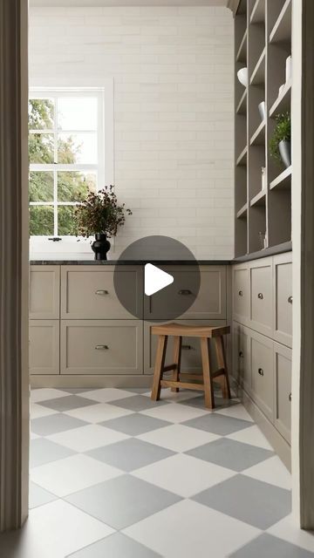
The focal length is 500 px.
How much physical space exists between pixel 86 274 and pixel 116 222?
659 millimetres

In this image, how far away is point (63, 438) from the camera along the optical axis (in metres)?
2.44

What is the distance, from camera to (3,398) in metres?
1.51

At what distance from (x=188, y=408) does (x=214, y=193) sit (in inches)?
77.0

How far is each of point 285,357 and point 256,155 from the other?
1893mm

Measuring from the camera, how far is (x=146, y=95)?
4238 mm

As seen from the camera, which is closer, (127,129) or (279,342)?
(279,342)

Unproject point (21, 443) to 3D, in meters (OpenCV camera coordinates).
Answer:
(-0.42, 0.51, 1.54)

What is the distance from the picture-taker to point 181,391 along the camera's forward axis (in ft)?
11.6

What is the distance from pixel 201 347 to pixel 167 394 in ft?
1.93

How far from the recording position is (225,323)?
366 cm

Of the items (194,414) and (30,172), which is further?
(30,172)

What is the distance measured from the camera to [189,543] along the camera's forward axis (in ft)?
4.73

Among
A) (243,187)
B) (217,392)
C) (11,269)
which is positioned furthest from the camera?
(243,187)

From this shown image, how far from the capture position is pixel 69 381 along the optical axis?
3.65 m

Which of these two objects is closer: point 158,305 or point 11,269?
point 11,269

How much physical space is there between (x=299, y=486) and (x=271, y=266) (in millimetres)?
1093

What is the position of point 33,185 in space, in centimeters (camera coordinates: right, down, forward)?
(-109, -83, 440)

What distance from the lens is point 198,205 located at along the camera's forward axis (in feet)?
13.9

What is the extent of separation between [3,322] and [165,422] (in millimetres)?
1474

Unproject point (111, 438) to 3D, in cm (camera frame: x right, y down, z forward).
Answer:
(-22, 78, 244)

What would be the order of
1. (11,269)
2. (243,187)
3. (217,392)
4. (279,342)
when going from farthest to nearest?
1. (243,187)
2. (217,392)
3. (279,342)
4. (11,269)
